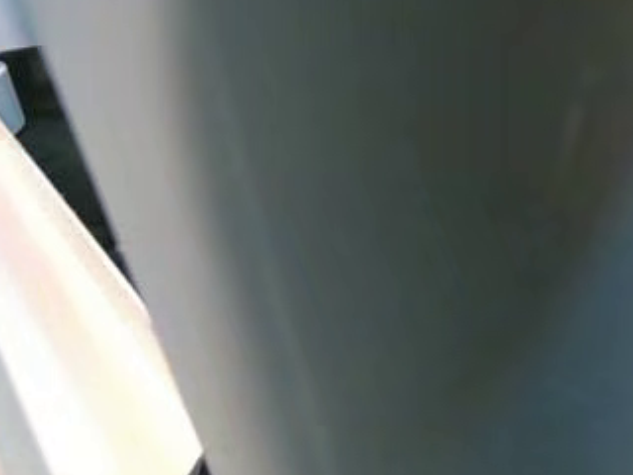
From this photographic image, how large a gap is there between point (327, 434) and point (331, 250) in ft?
0.044

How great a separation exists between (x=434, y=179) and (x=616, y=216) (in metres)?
0.011

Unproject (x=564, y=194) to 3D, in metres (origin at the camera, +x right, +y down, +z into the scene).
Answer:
(0.014, -0.002, 0.044)

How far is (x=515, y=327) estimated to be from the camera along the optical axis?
0.153 feet

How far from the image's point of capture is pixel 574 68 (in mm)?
42

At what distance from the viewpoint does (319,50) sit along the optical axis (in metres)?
0.044

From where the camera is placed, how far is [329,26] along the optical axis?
0.043 m

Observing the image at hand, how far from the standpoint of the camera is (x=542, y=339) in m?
0.047

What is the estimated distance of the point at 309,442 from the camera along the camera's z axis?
0.055m

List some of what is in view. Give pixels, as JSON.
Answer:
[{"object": "leg", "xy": [519, 230]}]

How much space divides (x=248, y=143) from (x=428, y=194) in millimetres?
11

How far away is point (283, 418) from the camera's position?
0.055 meters

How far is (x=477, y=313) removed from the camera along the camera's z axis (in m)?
0.047

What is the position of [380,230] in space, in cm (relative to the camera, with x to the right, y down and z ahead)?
(0.4, 0.0, 4.6)
